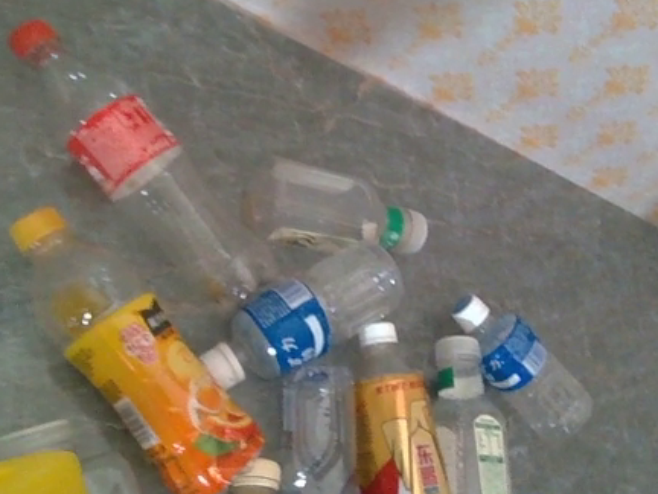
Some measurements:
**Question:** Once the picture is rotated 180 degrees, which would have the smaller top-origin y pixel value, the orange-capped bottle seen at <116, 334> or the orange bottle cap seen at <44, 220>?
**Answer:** The orange-capped bottle

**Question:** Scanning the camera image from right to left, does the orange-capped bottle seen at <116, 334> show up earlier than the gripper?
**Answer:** No

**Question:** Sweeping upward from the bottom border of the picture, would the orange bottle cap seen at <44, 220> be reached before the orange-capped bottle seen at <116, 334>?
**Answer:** No

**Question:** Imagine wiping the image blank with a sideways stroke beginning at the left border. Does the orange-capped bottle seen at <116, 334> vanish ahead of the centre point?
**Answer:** Yes

